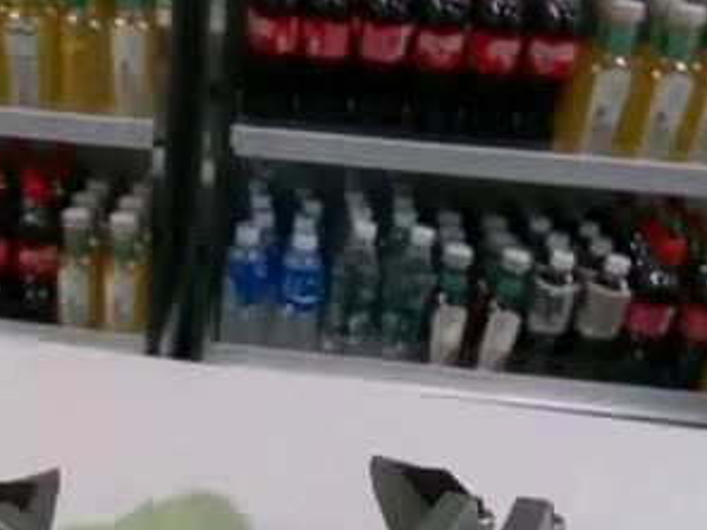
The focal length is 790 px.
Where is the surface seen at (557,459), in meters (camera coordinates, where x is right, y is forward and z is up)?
(0.092, 0.385, -0.090)

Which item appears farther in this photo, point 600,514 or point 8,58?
point 8,58

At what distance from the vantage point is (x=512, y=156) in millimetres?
1118

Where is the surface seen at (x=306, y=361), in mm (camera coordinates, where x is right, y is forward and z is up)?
(-73, 1202, -147)

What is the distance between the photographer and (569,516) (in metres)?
0.35

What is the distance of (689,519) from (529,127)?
0.85 meters

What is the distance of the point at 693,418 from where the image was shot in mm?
1245

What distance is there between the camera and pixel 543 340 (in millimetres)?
1238

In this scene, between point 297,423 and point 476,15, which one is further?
point 476,15

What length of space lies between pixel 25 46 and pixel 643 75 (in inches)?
32.26

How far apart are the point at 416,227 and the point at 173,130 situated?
39.2cm

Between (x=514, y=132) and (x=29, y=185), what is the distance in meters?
0.70

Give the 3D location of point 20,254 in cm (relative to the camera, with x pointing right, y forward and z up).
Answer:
(-50.5, 114.0, 1.8)

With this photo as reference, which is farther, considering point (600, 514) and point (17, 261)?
point (17, 261)

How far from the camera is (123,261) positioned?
3.821ft

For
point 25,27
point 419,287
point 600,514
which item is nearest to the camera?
point 600,514

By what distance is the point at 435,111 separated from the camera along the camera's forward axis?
113.8 centimetres

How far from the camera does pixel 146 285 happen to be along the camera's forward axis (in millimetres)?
1190

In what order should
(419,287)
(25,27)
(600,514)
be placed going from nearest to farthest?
(600,514) < (25,27) < (419,287)

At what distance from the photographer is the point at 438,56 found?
1093mm

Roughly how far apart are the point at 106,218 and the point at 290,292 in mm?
308

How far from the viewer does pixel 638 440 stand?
1.344ft

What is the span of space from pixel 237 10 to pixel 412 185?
1.486 feet
